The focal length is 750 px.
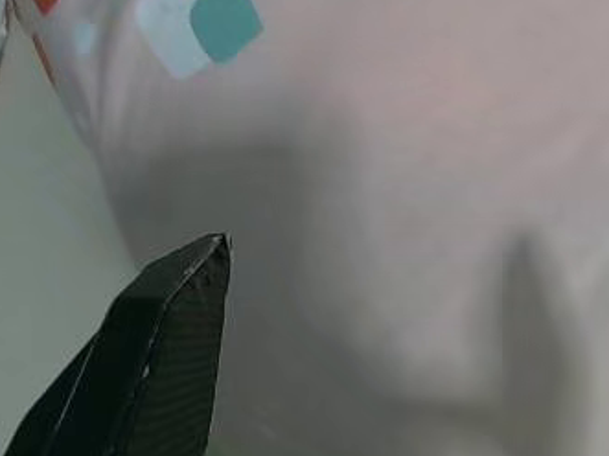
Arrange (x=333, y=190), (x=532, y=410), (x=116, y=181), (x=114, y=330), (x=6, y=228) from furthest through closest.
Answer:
(x=6, y=228)
(x=116, y=181)
(x=333, y=190)
(x=532, y=410)
(x=114, y=330)

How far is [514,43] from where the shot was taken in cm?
19.2

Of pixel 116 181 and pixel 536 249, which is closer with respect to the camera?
pixel 536 249

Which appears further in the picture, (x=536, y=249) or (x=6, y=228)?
(x=6, y=228)

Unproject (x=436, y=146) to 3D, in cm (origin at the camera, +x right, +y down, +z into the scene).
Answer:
(3.3, -2.1, 18.5)

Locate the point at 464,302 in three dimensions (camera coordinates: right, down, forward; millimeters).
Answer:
(37, 17, 171)

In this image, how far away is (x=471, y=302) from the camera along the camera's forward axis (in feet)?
0.56

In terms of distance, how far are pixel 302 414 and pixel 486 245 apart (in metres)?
0.06

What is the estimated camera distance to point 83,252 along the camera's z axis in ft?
1.17

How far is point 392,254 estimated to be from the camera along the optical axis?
0.590 ft

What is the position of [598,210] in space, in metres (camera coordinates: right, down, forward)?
(0.069, -0.004, 0.170)

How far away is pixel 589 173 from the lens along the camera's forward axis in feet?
0.57

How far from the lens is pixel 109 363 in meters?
0.08

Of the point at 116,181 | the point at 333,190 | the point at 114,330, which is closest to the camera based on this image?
the point at 114,330

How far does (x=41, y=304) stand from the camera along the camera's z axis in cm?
35.0

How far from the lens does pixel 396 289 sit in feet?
0.58

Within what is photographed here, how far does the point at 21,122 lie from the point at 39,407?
1.125 ft

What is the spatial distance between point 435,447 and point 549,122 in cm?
8.3

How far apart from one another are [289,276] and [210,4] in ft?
0.30

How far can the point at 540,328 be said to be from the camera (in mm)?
165

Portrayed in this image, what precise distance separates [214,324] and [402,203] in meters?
0.09

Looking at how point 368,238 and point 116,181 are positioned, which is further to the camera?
point 116,181
